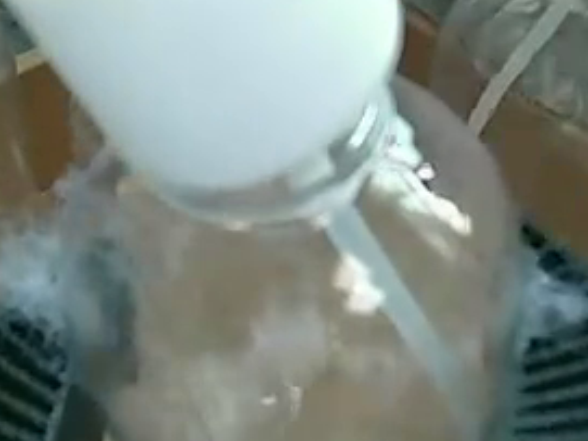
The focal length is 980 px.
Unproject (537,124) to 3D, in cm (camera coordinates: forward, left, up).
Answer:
(15.7, -3.8, 1.5)

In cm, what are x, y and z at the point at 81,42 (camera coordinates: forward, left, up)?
(6.4, 1.4, 1.2)

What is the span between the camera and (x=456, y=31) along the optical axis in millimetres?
162

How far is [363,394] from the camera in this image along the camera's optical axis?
9.7 cm

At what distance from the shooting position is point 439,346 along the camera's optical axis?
9.6cm

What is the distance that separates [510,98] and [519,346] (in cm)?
6.3

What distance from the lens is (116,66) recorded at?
0.064m

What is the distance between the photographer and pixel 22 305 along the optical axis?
0.357 ft

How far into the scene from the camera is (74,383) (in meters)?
0.104

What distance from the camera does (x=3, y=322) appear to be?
10.7 cm

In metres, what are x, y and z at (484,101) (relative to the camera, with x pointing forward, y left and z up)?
(0.161, -0.031, 0.019)

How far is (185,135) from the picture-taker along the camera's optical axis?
6.8 cm

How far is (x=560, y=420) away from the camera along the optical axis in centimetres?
9.6
